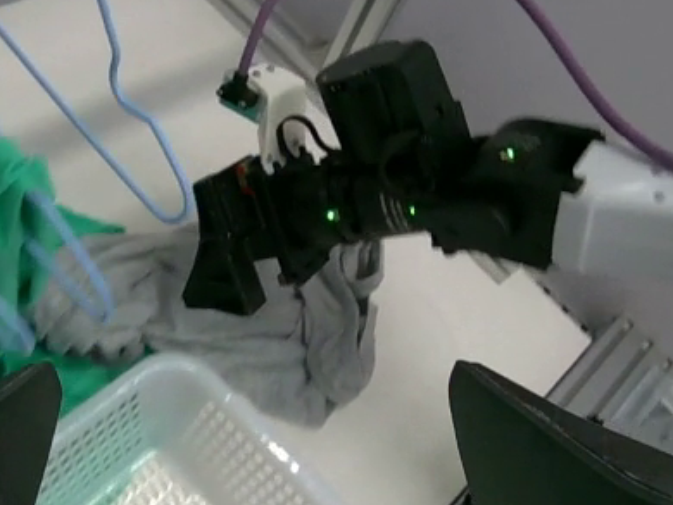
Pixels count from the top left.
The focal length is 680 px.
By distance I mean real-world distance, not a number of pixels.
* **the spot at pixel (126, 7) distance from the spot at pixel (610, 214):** 640 mm
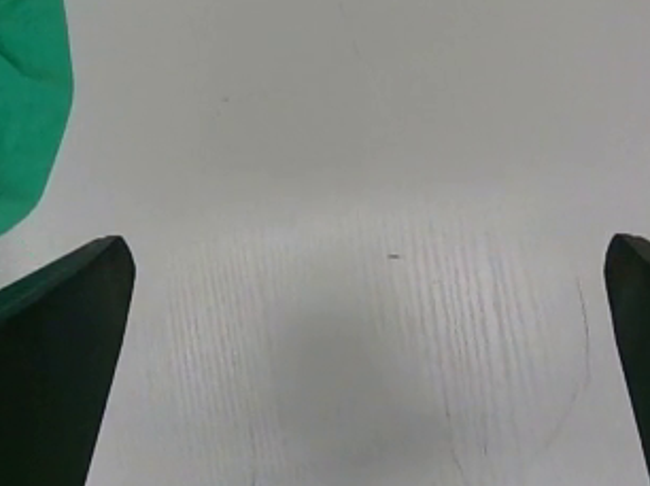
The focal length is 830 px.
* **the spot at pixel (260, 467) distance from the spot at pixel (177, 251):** 106 mm
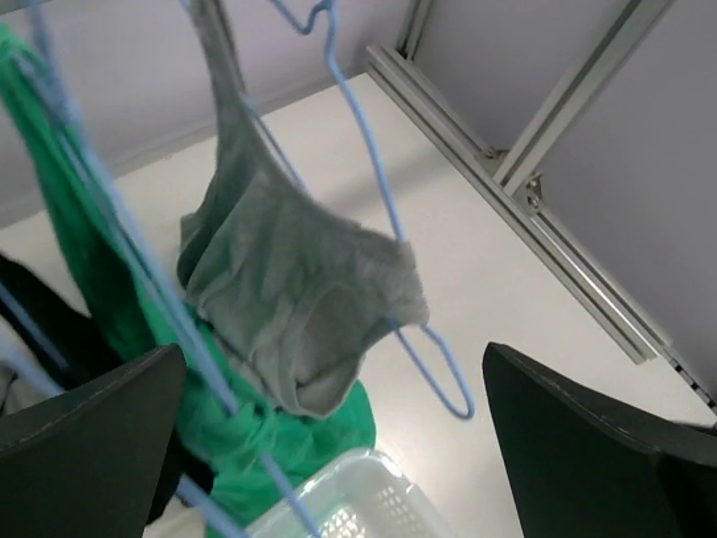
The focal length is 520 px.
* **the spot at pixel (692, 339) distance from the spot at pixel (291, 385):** 575 mm
